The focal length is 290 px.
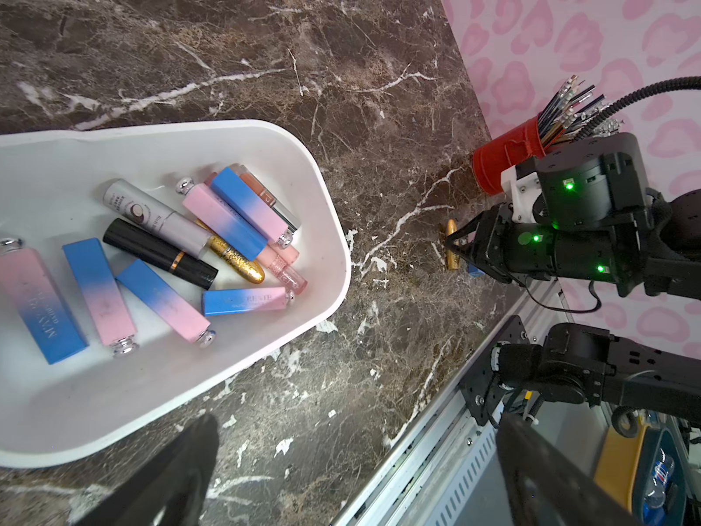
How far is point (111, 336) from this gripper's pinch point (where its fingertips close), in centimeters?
20.1

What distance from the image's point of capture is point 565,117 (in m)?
0.401

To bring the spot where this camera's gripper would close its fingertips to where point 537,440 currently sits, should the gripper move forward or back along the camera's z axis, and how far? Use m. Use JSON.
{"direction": "back", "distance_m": 0.017}

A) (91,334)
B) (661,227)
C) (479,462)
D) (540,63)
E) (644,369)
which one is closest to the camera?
(91,334)

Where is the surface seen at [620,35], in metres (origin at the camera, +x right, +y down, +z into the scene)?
(0.444, -0.349, 0.471)

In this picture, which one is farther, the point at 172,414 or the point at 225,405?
the point at 225,405

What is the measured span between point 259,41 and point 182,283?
0.879ft

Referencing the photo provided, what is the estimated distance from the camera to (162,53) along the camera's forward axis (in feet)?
0.905

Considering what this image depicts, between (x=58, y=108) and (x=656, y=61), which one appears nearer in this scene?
(x=58, y=108)

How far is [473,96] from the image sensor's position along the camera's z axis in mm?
589

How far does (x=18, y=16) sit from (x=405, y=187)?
392 millimetres

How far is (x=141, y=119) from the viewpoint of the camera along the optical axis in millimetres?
258

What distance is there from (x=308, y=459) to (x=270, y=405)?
6.4 cm

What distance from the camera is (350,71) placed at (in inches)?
16.00

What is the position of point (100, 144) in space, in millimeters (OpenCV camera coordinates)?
(-156, -70, 188)

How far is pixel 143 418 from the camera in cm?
17.2

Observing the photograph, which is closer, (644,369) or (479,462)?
(644,369)

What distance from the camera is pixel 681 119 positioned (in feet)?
1.496

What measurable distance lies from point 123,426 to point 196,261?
0.115 m

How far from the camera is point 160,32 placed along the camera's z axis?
278mm

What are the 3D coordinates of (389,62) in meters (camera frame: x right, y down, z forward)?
(0.061, -0.293, 0.457)

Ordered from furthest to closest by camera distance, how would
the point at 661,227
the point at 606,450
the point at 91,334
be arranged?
the point at 606,450 → the point at 661,227 → the point at 91,334

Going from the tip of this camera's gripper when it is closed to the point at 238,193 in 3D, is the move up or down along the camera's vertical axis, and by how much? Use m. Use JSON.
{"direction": "up", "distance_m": 0.105}

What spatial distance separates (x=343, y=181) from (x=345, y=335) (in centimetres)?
17.4

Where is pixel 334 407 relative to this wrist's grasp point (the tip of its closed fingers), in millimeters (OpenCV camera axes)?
(-19, 92, 215)

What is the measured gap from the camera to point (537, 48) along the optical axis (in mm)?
551

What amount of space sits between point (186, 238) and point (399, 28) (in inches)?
18.86
